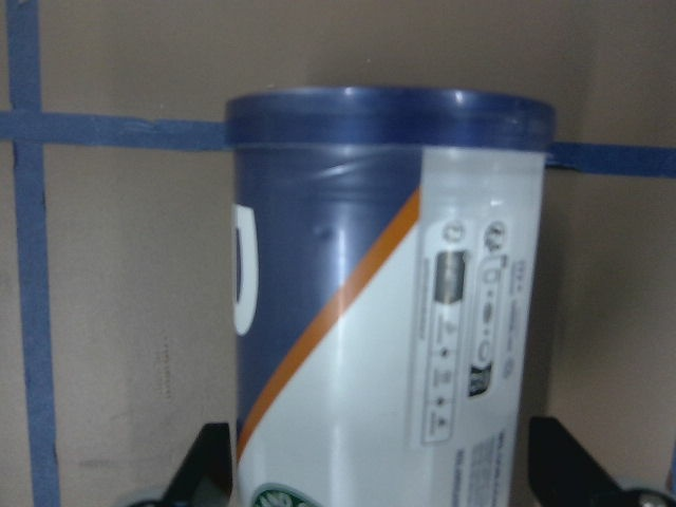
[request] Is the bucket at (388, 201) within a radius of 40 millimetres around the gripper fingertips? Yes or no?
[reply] no
